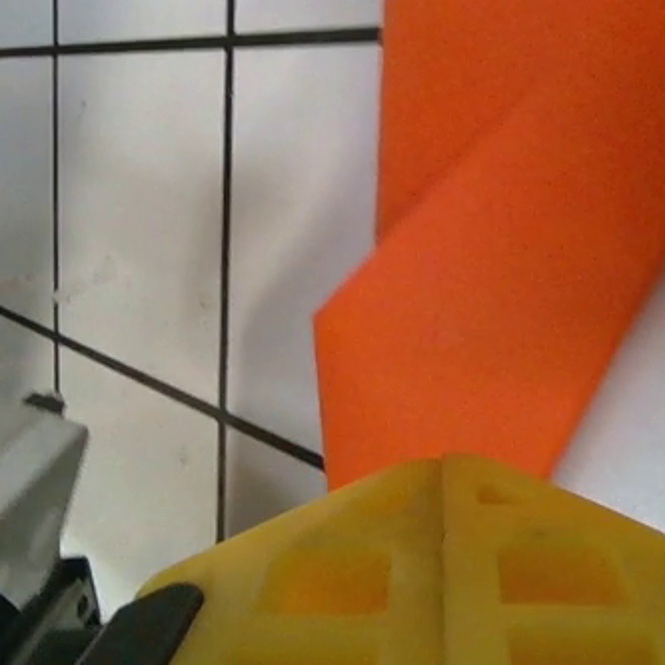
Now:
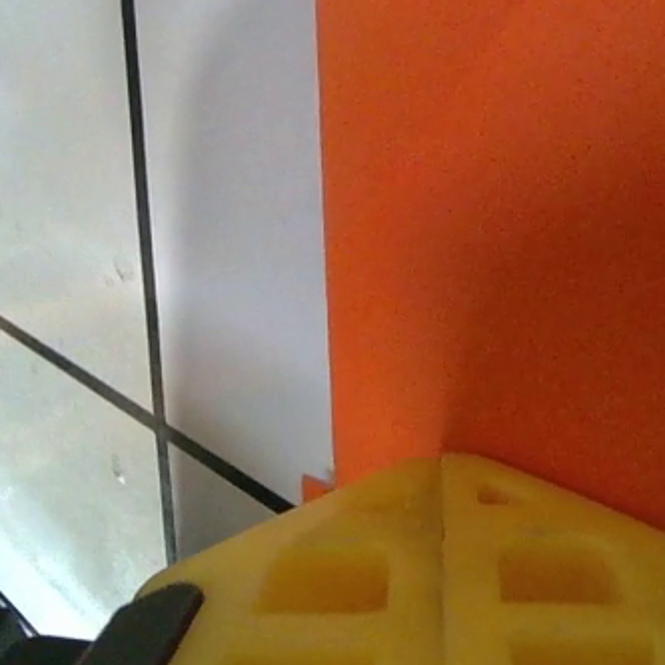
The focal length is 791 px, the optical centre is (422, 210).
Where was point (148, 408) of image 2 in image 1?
[214, 403]
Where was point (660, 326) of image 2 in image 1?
[505, 276]
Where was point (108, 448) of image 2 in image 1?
[177, 441]
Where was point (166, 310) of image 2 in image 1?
[234, 328]
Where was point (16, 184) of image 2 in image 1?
[130, 252]
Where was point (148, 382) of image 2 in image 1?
[216, 384]
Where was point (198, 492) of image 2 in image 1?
[246, 461]
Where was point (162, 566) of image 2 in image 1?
[212, 531]
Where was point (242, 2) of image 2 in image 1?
[300, 127]
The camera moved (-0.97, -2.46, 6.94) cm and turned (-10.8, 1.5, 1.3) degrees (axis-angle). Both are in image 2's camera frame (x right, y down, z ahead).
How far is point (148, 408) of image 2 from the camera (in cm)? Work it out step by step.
Same point in image 1: (214, 403)
Lens distortion: small
Without the rotation = (214, 403) rotated by (10.8, -1.5, -1.3) degrees = (200, 256)
Parallax in y = 256 - 408 = -152 px
Pixels from centre = 256 - 210 = 46 px
Depth = (focal length * move down - pixels from centre * move ahead) / parallax = (791 * (-2.46) - 46 * 6.94) / (-152) = (-1945.86 - 319.24) / (-152) = -2265.1 / (-152) = 14.9 cm
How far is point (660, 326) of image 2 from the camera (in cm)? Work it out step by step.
Same point in image 1: (505, 276)
Lens distortion: small
Without the rotation = (505, 276) rotated by (10.8, -1.5, -1.3) degrees = (484, 125)
Parallax in y = 125 - 326 = -201 px
Pixels from centre = 125 - 210 = -85 px
Depth = (focal length * move down - pixels from centre * move ahead) / parallax = (791 * (-2.46) - (-85) * 6.94) / (-201) = (-1945.86 - (-589.9)) / (-201) = -1355.96 / (-201) = 6.7 cm
